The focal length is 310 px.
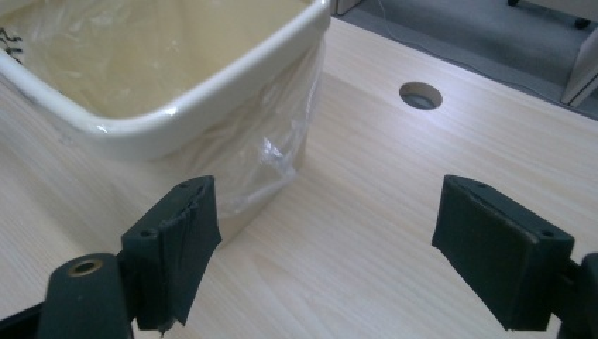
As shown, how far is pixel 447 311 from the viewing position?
221 millimetres

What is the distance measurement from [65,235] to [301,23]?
0.246 meters

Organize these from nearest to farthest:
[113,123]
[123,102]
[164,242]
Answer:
1. [164,242]
2. [113,123]
3. [123,102]

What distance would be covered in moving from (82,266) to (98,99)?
22.1cm

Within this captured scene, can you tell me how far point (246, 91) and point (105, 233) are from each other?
18.8cm

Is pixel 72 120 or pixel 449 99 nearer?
pixel 72 120

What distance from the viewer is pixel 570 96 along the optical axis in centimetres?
127.1

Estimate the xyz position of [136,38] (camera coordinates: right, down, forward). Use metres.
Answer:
(-0.130, -0.104, 0.243)

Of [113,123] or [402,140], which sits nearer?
[113,123]

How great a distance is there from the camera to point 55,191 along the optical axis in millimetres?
270

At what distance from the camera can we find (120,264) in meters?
0.063

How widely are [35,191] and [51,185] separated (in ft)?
0.041

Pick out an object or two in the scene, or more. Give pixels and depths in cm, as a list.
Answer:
- loose bag skirt [272,151]: 18.0 cm

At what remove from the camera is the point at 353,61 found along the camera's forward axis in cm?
39.0

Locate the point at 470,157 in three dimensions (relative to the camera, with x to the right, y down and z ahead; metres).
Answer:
(0.171, -0.012, 0.304)

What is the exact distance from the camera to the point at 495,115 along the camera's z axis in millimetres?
340

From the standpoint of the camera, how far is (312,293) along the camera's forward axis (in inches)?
8.87

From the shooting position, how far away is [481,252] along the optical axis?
0.076 meters
